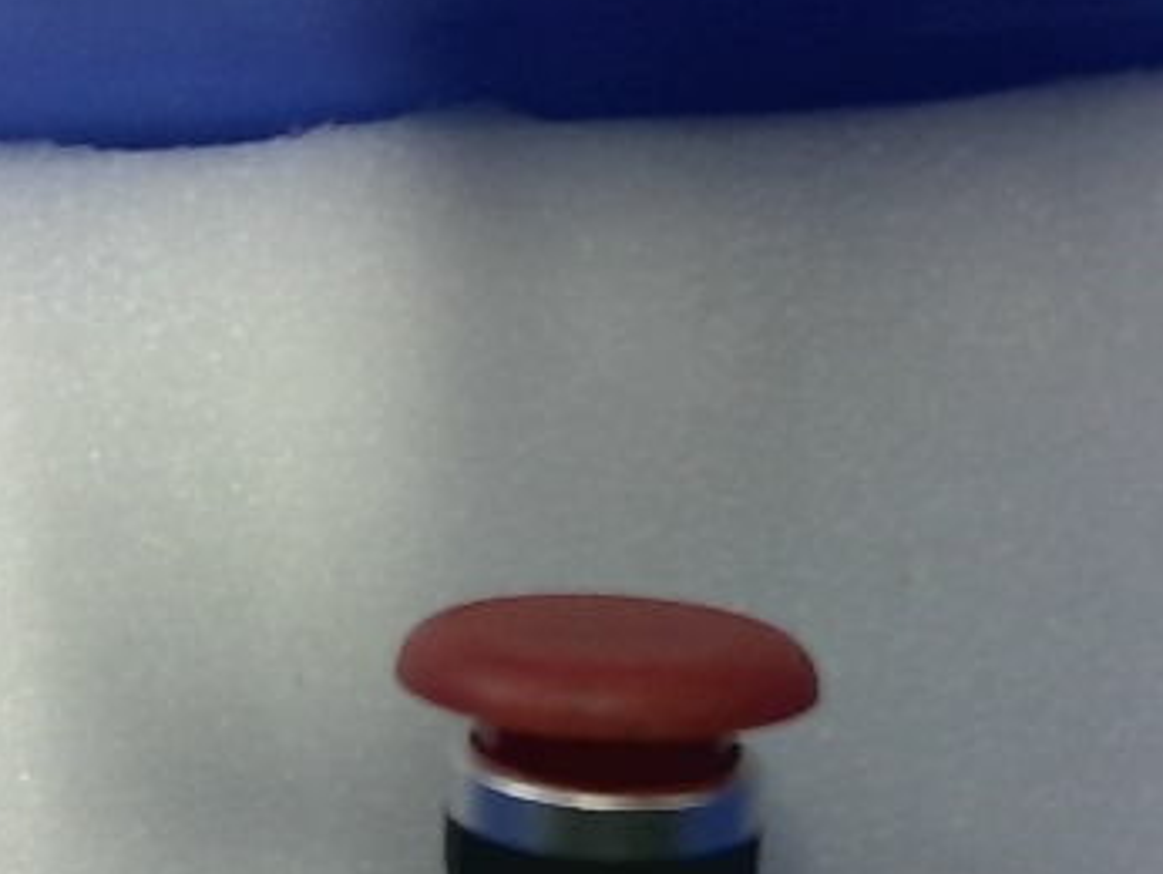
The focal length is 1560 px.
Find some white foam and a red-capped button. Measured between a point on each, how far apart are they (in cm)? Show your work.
White foam: pixel (139, 435), depth ≈ 17.8 cm
Red-capped button: pixel (623, 670), depth ≈ 14.1 cm
Offset across the image ≈ 5.7 cm
Depth offset = 17.8 - 14.1 = 3.7 cm
Straight-line distance = sqrt(offset across the image^2 + depth offset^2) = sqrt(5.7^2 + 3.7^2) = 6.8 cm
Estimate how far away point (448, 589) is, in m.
0.179
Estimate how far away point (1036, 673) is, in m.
0.179
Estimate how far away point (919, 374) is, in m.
0.176
